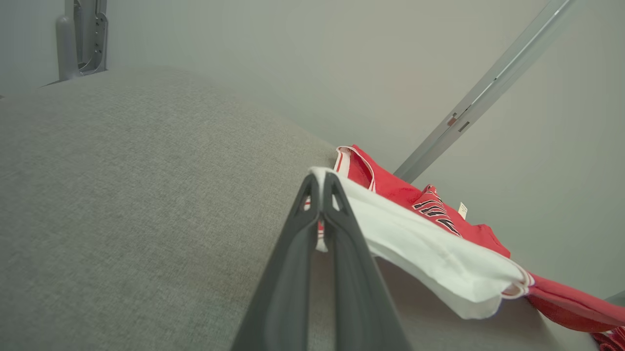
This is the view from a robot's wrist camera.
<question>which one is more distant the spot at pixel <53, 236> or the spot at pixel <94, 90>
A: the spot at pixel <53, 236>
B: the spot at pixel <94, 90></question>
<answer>B</answer>
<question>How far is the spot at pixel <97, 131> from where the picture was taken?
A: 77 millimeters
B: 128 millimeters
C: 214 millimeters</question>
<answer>C</answer>
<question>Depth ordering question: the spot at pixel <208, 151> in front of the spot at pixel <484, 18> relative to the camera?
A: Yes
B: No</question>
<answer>A</answer>
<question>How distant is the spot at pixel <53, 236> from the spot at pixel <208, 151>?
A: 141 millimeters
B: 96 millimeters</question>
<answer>A</answer>
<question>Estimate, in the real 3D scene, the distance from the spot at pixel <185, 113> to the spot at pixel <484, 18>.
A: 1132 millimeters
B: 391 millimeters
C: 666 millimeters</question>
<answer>C</answer>
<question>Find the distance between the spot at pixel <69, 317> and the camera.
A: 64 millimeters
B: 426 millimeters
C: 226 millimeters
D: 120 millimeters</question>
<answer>D</answer>
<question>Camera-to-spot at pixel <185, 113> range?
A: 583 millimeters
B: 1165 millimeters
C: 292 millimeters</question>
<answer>C</answer>
